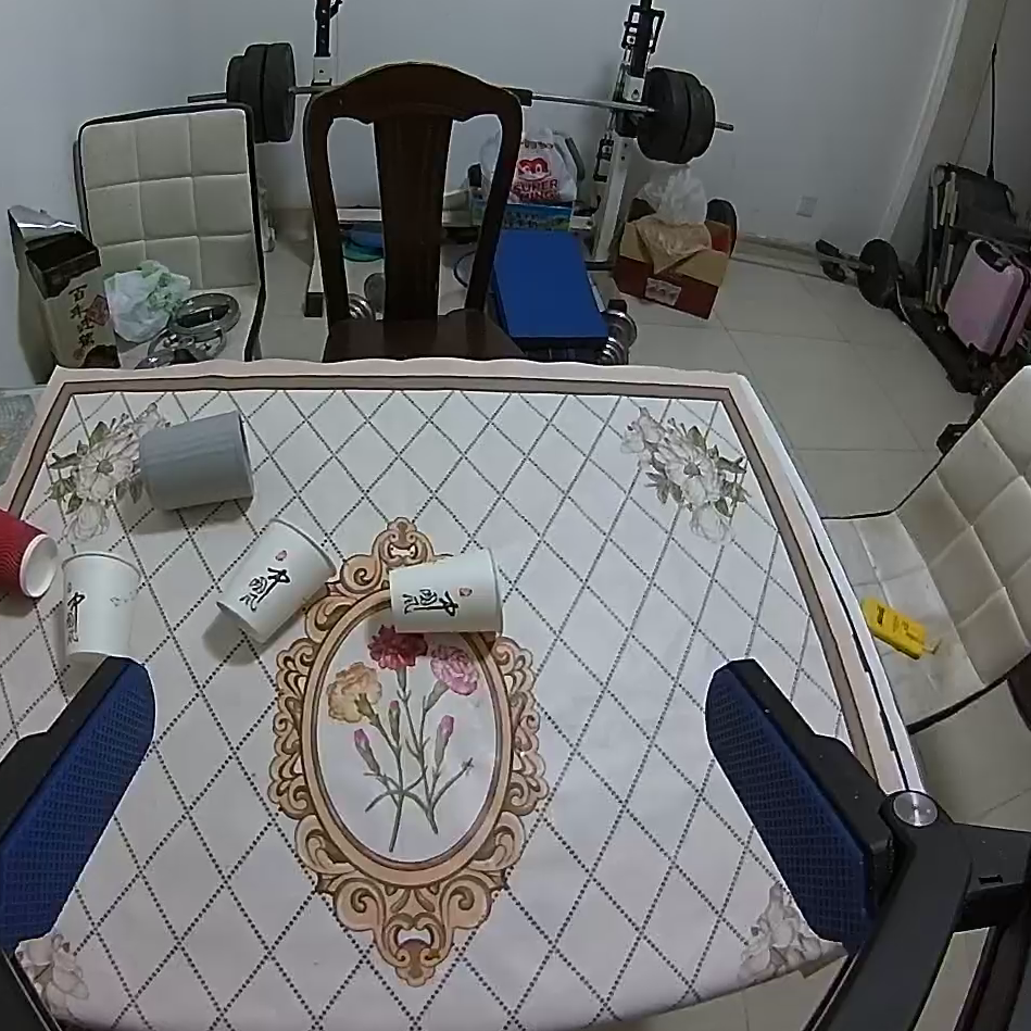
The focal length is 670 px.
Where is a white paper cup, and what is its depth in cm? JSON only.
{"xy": [448, 595], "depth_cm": 53.2}
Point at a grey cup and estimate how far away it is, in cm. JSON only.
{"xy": [195, 463], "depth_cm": 59.8}
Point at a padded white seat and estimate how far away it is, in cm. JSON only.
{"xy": [171, 178], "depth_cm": 128.8}
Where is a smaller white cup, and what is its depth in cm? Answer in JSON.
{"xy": [104, 586], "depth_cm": 51.3}
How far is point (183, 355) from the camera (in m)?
1.286
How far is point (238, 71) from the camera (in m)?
1.657
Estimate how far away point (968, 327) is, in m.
2.093
